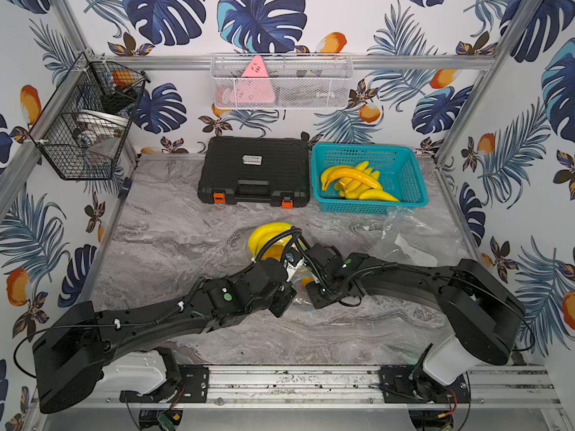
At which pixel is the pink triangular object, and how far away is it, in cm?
(253, 87), 88.5 cm
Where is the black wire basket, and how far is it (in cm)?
(100, 102), 94.9 cm
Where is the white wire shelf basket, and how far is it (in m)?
(314, 85), 0.960 m
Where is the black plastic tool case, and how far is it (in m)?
(234, 171), 1.102 m
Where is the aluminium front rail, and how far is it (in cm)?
(235, 387), 77.4 cm
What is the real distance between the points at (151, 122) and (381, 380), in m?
1.067
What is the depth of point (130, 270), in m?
0.954
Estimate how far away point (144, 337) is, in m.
0.471
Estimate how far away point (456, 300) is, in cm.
45.7
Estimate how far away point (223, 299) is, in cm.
57.6
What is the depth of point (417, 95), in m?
1.064
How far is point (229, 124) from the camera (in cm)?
118.1
